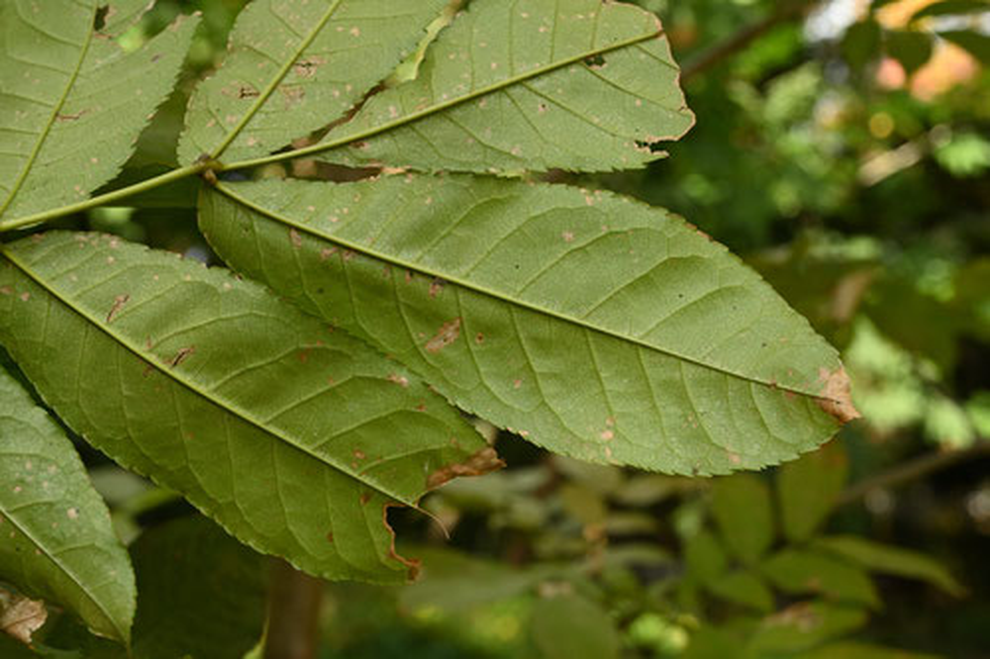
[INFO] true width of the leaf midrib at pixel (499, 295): 0.1 centimetres.
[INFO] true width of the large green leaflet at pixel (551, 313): 4.3 centimetres.
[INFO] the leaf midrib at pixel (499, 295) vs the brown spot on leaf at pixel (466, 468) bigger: The leaf midrib.
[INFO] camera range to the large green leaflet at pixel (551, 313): 24.9 centimetres.
